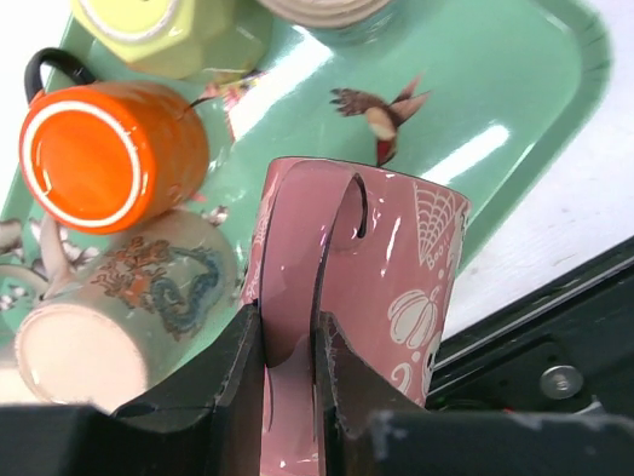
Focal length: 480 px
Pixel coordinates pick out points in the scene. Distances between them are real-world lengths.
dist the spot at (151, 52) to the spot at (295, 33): 11.7 cm.
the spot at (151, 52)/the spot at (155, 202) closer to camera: The spot at (151, 52).
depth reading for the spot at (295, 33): 30.3 cm.
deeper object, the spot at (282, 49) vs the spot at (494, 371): The spot at (494, 371).
